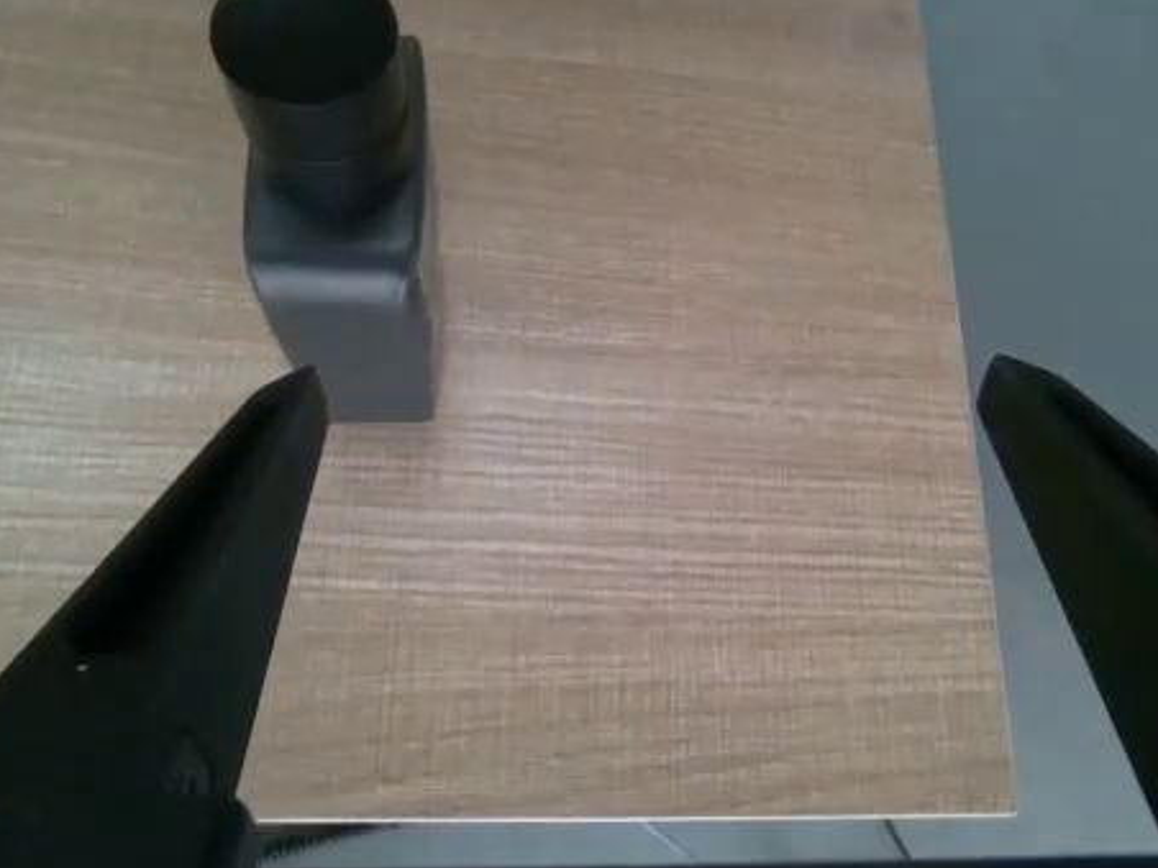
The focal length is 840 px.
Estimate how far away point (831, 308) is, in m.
0.296
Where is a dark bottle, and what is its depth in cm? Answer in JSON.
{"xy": [316, 60], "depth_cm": 13.7}
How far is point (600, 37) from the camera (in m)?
0.315
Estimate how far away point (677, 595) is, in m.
0.255
